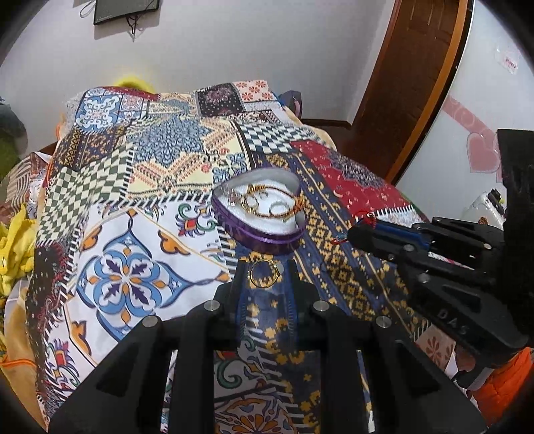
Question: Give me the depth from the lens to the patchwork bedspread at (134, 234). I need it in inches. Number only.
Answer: 6.7

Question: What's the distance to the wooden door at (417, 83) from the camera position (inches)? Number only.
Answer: 42.3

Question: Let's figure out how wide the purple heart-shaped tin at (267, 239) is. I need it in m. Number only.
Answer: 0.088

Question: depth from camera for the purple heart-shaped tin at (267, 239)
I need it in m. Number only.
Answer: 0.182

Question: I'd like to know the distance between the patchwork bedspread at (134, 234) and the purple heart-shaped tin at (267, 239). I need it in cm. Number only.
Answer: 13.1

